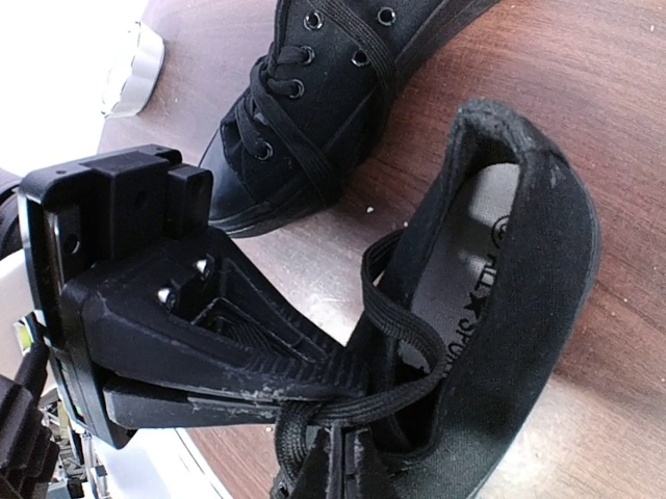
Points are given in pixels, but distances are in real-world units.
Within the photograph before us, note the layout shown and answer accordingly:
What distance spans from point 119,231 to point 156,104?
36.6 cm

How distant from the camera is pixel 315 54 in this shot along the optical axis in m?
0.136

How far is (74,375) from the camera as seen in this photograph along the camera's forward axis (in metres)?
0.083

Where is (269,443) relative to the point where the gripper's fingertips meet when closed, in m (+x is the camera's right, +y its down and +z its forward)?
(-0.050, 0.083, 0.126)

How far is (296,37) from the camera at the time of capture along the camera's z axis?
0.137 m

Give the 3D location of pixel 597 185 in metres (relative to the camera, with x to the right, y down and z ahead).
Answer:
(0.099, -0.024, 0.108)

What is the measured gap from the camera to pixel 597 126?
0.351 feet

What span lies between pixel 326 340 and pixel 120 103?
0.424 m

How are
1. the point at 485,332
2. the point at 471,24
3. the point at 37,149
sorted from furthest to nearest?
the point at 37,149
the point at 471,24
the point at 485,332

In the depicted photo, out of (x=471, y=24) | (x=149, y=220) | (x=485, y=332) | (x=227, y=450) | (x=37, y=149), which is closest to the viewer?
(x=485, y=332)

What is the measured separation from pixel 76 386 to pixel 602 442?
0.193 metres

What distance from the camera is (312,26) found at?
131 millimetres

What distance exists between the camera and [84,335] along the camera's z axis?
7.4cm

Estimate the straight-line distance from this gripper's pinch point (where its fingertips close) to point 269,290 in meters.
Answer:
0.053

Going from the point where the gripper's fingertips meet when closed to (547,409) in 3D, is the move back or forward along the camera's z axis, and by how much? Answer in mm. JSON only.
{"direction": "forward", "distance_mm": 23}

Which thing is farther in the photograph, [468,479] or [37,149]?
[37,149]

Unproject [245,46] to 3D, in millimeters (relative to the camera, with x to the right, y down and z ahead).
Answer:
(-77, -167, 255)

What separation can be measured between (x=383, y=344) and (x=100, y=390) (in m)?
0.087

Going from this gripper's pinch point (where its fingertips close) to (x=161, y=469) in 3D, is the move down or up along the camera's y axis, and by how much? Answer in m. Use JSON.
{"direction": "down", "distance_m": 0.225}

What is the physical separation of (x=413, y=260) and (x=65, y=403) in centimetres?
13.7

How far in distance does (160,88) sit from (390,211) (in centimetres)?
36.1

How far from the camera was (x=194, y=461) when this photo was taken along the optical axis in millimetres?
289

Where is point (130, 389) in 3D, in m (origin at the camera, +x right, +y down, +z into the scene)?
(-0.060, 0.041, 0.084)

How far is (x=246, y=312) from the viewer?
11.9cm

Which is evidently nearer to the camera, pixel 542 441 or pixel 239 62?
pixel 542 441

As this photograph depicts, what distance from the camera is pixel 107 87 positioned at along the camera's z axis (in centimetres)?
40.8

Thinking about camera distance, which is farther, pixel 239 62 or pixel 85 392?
pixel 239 62
